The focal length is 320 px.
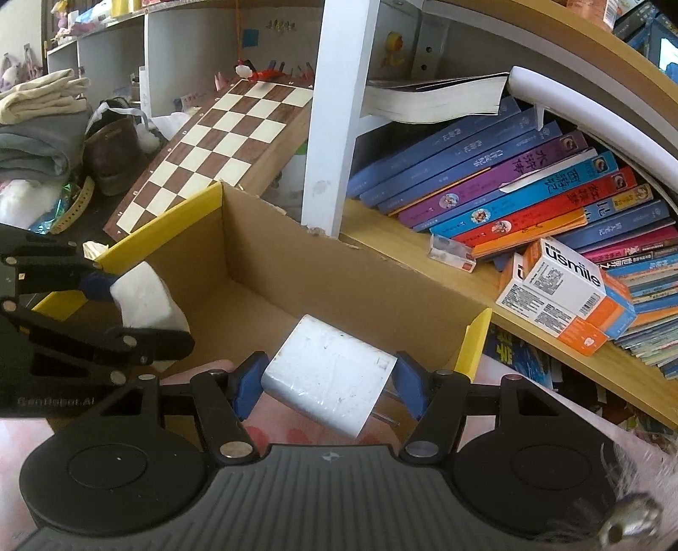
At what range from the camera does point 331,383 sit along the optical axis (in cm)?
12.4

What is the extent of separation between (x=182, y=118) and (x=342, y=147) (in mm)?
354

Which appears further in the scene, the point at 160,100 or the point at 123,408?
the point at 160,100

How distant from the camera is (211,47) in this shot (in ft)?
1.561

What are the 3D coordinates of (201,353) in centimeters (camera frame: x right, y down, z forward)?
(-11.5, 6.4, 26.4)

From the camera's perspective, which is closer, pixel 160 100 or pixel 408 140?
pixel 408 140

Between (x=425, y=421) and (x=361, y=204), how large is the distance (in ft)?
1.147

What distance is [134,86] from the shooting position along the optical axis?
22.54 inches

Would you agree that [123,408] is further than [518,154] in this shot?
No

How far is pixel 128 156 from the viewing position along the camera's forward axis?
0.316 metres

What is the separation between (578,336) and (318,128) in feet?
1.123

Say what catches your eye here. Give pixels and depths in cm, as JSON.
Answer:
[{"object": "white charger", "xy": [329, 375], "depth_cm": 12.5}]

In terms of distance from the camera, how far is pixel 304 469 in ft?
0.161

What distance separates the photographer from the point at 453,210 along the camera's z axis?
0.329 metres

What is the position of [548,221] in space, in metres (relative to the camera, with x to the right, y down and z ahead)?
(0.231, -0.064, 0.270)

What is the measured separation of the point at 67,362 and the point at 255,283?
22.5cm

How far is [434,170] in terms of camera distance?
31.7 cm

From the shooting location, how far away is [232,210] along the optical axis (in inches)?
10.31
